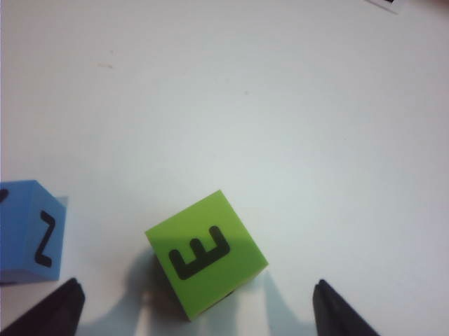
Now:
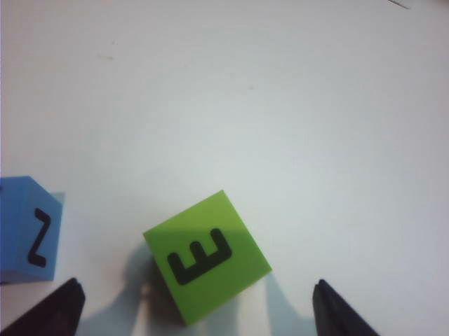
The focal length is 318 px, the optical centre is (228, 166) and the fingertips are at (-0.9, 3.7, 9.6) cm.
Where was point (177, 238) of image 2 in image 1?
[178, 236]
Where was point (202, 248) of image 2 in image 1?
[201, 244]
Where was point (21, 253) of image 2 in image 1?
[28, 253]
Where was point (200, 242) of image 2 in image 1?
[199, 239]
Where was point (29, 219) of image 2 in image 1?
[35, 221]
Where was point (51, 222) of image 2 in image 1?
[56, 225]
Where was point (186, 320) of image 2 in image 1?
[187, 312]
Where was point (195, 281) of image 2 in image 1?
[195, 275]
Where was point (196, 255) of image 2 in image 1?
[195, 251]
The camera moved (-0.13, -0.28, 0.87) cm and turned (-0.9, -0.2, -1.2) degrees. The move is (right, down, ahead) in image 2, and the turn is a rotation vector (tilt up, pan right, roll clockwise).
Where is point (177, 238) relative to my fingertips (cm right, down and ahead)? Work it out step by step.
Match in image 1: (178, 236)
Lens distortion: small
Corrected for the turn = (178, 236) rotated by (0.9, 0.2, 1.2) degrees = (178, 230)
Disparity in y = 230 - 238 = -8 px, too small to triangulate
Depth ≈ 16.8 cm
Right of the camera = (x - centre x) · depth / focal length = (177 - 228) · 16.8 / 318 = -2.7 cm
Down from the camera = (y - centre y) · depth / focal length = (238 - 166) · 16.8 / 318 = 3.8 cm
From the fingertips = (right, down, depth) - fingertips = (-2.7, 3.8, 16.8) - (-0.9, 3.7, 9.6) = (-1.8, 0.1, 7.2) cm
Would the fingertips close on that exact spot? no
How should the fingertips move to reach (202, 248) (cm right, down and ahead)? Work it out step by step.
Match in image 1: (201, 244)
Lens distortion: small, but the point shifts too little to triangulate reliably
Depth ≈ 16.6 cm
Right of the camera = (x - centre x) · depth / focal length = (202 - 228) · 16.6 / 318 = -1.4 cm
Down from the camera = (y - centre y) · depth / focal length = (248 - 166) · 16.6 / 318 = 4.3 cm
From the fingertips = (right, down, depth) - fingertips = (-1.4, 4.3, 16.6) - (-0.9, 3.7, 9.6) = (-0.5, 0.6, 7.0) cm
Would the fingertips close on that exact spot? no
